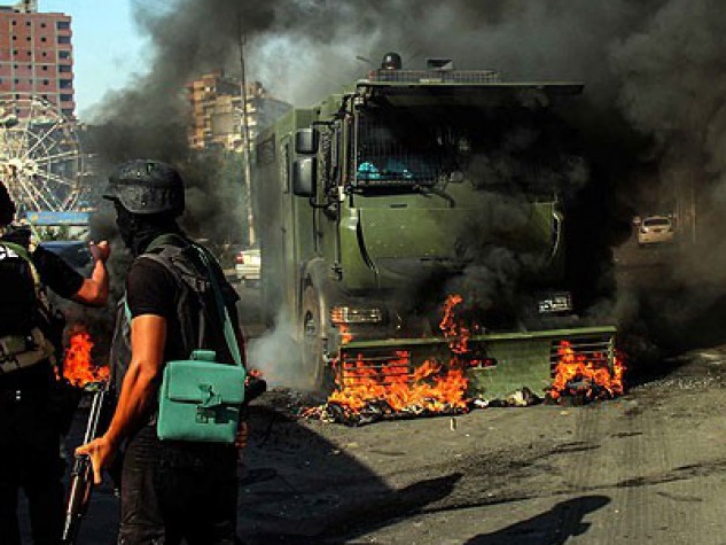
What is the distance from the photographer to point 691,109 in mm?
11301

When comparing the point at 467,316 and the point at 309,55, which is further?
the point at 309,55

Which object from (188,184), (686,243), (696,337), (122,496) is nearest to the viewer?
(122,496)

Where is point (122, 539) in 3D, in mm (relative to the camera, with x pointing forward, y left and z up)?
(3579, 803, -892)

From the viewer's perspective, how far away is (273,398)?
950 cm

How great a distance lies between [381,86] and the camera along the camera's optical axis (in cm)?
872

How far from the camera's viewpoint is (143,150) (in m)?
20.4

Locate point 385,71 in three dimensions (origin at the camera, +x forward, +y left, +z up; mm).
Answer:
(9311, -202, 1757)

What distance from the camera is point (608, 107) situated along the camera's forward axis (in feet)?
35.8

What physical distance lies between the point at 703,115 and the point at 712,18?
117 centimetres

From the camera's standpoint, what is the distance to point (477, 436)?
793 cm

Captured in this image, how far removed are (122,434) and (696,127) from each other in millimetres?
9503

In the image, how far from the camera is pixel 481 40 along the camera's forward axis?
14395 millimetres

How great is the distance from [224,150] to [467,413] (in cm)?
1607

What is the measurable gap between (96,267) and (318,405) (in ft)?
15.3

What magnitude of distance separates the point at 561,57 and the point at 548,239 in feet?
14.3

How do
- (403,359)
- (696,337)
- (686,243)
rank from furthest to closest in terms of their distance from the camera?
(686,243) → (696,337) → (403,359)

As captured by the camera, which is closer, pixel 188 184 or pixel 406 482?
pixel 406 482

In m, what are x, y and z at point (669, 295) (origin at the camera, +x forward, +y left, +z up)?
(16.93, -4.94, -0.37)

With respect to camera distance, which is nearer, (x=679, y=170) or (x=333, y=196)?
(x=333, y=196)

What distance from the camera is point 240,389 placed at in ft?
11.7

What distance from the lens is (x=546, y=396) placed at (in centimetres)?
892

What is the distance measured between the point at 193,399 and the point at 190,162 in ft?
56.1
